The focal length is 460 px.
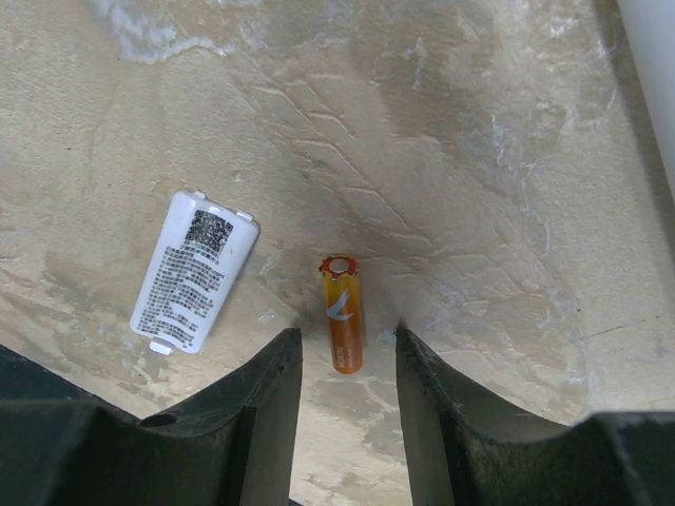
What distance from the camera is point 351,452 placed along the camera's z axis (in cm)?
20.1

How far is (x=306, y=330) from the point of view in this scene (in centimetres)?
15.2

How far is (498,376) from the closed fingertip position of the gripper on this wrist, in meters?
0.06

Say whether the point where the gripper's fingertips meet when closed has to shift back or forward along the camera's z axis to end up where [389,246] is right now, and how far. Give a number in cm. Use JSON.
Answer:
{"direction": "back", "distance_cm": 2.2}

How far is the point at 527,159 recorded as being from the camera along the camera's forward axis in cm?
10.5

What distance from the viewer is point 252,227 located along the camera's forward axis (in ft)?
0.41

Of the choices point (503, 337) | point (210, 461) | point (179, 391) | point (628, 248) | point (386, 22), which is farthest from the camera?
point (179, 391)

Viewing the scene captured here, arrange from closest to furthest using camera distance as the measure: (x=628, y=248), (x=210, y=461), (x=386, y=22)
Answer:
1. (x=210, y=461)
2. (x=386, y=22)
3. (x=628, y=248)

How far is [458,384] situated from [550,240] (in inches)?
1.99

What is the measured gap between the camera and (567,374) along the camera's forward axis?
0.15 meters

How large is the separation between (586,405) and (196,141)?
158 millimetres

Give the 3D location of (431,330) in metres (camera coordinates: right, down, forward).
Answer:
(0.030, 0.025, 0.146)

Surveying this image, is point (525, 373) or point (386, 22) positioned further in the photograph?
point (525, 373)

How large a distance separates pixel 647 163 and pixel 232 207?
10.2cm

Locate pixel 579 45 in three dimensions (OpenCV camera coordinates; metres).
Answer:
(0.048, -0.041, 0.089)

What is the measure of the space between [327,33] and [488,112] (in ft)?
0.13

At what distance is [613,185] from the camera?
0.11m

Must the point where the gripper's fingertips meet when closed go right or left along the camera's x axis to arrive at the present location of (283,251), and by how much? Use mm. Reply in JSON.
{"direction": "left", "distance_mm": 19}

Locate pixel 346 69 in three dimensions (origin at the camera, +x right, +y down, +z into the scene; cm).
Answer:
(0.2, -3.9, 9.7)

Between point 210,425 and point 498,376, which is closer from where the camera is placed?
point 210,425

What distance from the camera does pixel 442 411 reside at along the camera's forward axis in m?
0.08

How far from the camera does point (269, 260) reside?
0.13 meters

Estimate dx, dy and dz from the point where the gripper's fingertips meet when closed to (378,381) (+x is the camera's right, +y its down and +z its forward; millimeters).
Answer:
(11, 18, 18)

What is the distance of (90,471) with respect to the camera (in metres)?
0.04

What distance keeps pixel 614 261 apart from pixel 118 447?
0.409 ft

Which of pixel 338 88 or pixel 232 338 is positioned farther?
pixel 232 338

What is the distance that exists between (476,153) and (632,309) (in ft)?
0.24
